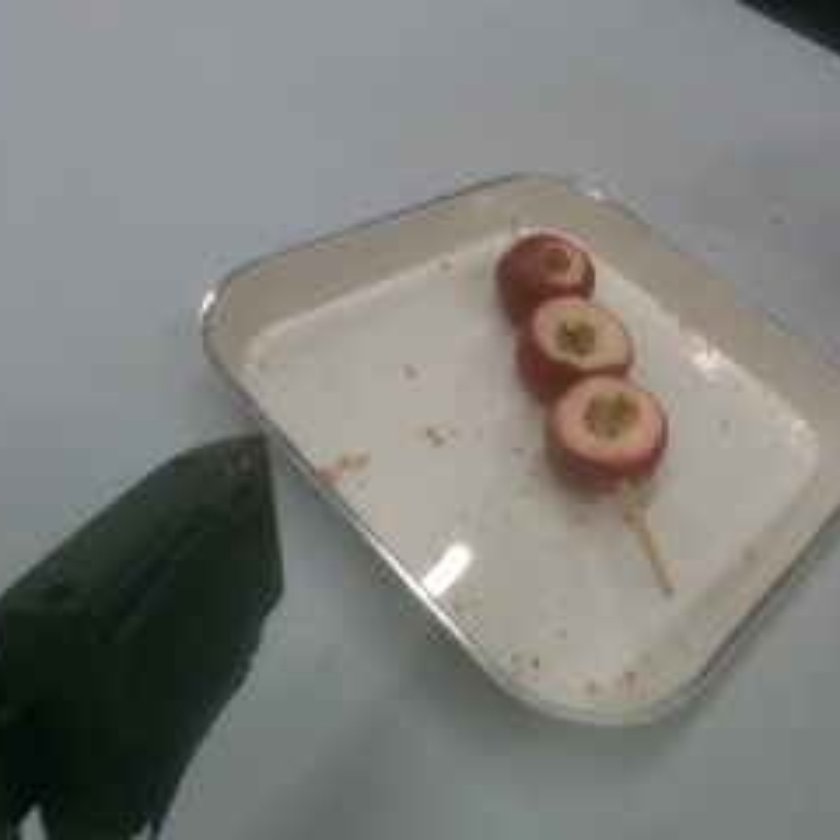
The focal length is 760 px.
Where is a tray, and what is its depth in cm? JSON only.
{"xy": [358, 330], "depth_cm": 21.6}
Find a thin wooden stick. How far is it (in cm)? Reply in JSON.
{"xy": [624, 488], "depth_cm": 18.4}
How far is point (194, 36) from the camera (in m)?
0.304
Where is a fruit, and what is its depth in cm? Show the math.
Location: (572, 341)
Edges: (517, 362), (623, 325)
Span in the image = sqrt((623 - 517)^2 + (362 - 325)^2) = 112 px
Actual span: about 3.2 cm
Depth = focal length * actual span / span in the image = 760 * 3.2 / 112 = 21.7 cm
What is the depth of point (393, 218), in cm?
23.6
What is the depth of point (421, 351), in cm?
21.7
